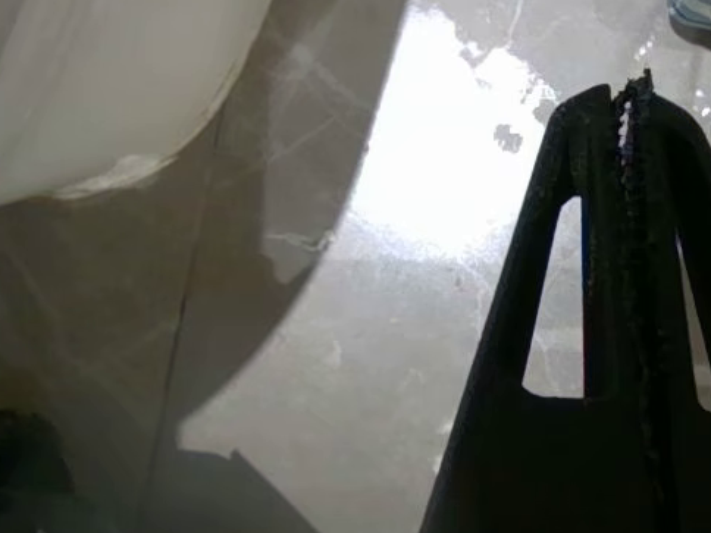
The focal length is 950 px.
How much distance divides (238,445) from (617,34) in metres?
0.361

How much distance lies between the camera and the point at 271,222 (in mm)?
636

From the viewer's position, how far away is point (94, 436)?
2.214 ft

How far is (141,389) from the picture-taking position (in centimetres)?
66.7

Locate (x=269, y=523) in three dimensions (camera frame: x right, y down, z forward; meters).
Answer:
(-0.051, 0.164, 0.652)

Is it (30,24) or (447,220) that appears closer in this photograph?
(30,24)

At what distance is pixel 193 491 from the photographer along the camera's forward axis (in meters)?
0.662

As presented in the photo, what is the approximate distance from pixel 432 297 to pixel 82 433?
0.249m

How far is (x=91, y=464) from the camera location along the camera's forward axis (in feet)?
2.216

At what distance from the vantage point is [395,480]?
632 millimetres

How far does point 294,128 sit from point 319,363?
6.04 inches

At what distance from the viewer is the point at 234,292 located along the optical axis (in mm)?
651

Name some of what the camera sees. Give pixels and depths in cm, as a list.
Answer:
- floor (407, 194): 60.9 cm

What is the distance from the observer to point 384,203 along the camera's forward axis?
61.4 cm

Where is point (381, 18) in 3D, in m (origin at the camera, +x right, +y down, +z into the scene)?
(0.017, -0.160, 0.603)

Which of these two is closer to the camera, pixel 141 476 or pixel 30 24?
pixel 30 24

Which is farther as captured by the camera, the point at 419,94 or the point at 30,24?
the point at 419,94

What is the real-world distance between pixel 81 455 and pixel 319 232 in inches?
8.52
